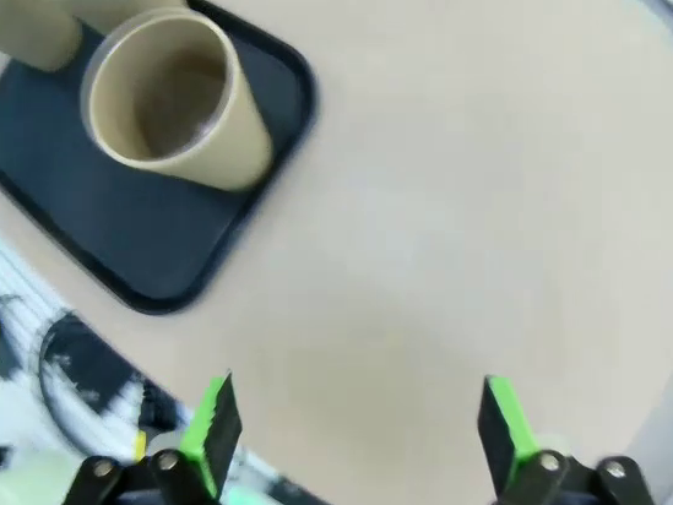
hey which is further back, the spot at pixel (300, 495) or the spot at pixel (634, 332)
the spot at pixel (300, 495)
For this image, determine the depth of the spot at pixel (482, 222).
around 0.365 m
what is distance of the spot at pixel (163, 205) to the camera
around 0.370 m
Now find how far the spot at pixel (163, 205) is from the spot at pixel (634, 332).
around 0.456 m
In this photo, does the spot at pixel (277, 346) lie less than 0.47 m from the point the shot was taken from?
yes
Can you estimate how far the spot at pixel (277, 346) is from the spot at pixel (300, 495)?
around 0.274 m
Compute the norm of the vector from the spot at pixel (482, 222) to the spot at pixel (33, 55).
around 0.444 m
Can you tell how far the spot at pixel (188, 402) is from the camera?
around 0.372 m
